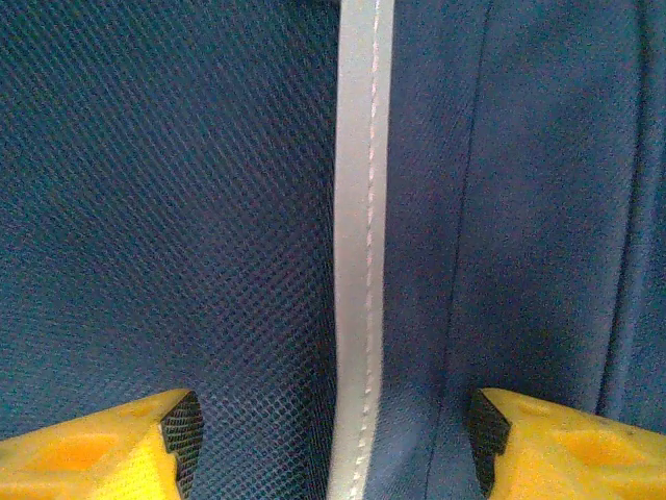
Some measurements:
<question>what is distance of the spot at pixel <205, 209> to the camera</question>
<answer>0.108m.</answer>
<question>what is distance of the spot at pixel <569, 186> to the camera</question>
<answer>0.093m.</answer>
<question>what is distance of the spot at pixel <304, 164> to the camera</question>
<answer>0.103m.</answer>
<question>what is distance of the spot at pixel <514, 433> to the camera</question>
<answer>0.072m.</answer>
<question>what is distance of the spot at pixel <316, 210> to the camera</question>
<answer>0.104m.</answer>
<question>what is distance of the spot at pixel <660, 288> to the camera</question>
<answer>0.092m.</answer>
